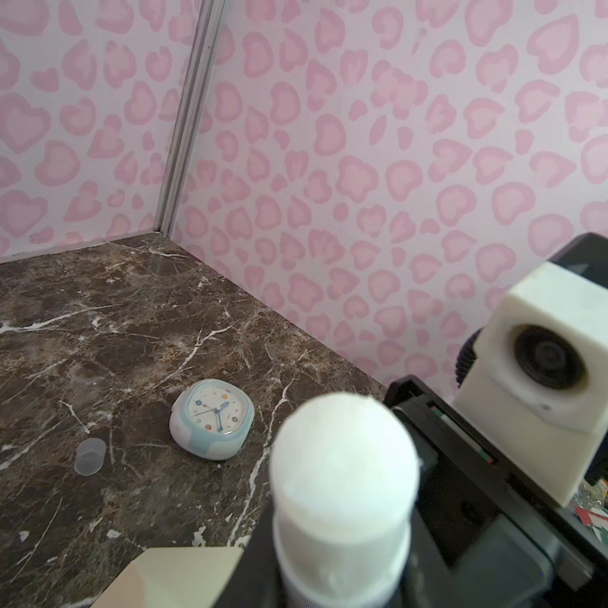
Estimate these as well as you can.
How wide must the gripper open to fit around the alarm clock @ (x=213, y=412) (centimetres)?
I'd put it at 9.8 cm.
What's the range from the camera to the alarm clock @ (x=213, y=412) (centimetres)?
The depth is 44.7 cm.
